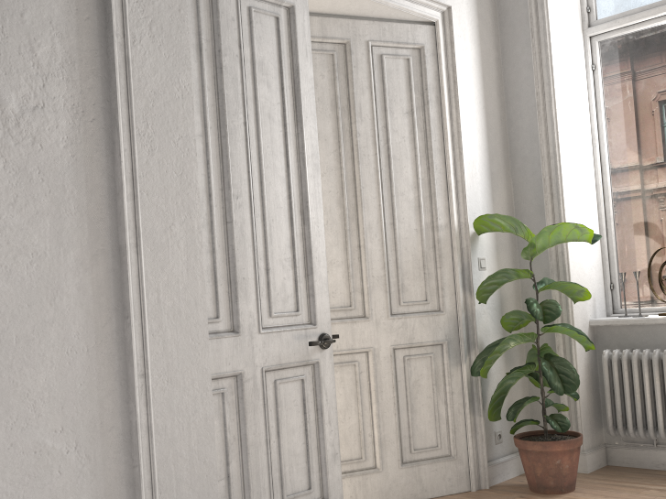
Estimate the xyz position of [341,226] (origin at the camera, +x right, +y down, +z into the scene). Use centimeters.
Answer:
(5, -13, 461)

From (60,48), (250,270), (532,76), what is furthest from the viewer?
(532,76)

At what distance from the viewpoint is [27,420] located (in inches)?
113

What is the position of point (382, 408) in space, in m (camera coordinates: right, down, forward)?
(0.28, 0.91, 4.59)

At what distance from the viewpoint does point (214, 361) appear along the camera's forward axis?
3.51 meters

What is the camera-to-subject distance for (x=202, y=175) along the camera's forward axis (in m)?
3.59

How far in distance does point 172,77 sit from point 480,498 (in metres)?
2.86

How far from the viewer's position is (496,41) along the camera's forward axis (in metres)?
5.43

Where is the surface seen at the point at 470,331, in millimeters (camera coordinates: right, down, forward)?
(824, 495, 4863)

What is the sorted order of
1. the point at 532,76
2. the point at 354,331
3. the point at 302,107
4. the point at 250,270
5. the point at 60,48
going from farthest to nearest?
the point at 532,76 > the point at 354,331 > the point at 302,107 > the point at 250,270 > the point at 60,48

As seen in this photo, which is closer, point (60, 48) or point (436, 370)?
point (60, 48)

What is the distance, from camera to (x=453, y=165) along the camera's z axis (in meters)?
4.93

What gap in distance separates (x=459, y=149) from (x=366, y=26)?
36.0 inches

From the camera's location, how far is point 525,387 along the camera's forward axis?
530 centimetres

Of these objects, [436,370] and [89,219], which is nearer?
[89,219]

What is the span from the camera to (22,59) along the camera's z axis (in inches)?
118

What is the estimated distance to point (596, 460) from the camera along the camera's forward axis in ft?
16.8

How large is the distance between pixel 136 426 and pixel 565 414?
3.00 metres

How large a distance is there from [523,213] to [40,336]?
3381 mm

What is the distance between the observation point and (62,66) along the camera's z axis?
311 cm

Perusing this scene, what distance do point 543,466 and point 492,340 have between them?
855mm

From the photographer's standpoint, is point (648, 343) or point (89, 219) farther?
point (648, 343)

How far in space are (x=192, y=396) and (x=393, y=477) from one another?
1656mm
